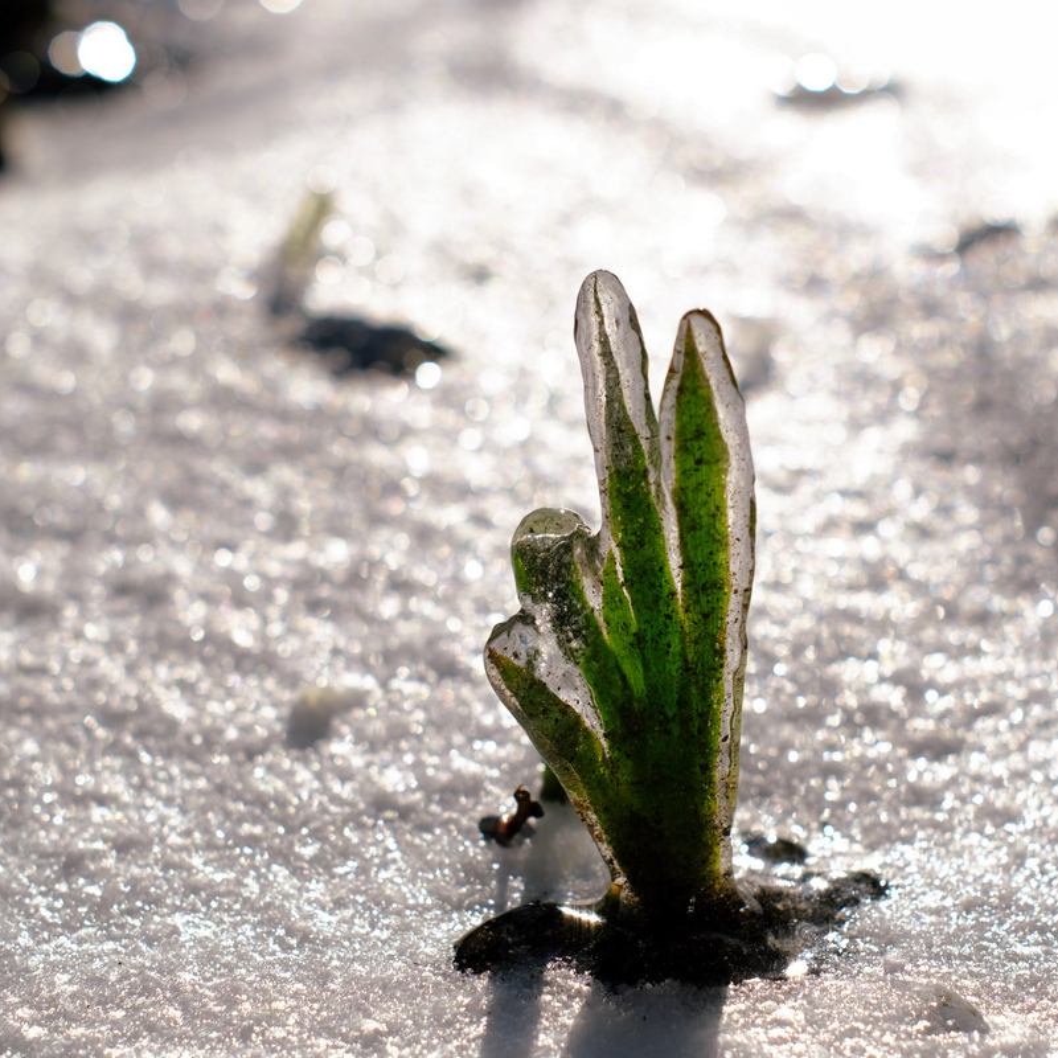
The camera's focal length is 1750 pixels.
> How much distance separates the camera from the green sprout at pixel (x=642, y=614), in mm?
Roughly 214 mm from the viewpoint.
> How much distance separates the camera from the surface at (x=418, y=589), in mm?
Roughly 292 mm from the viewpoint.
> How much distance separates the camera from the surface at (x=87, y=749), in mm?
Roughly 256 mm from the viewpoint.
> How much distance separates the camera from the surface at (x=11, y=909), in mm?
Roughly 228 mm from the viewpoint.
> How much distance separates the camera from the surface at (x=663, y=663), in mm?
Roughly 214 mm from the viewpoint.
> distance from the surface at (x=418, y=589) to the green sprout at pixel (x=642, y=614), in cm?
Straight line: 8.7 cm.
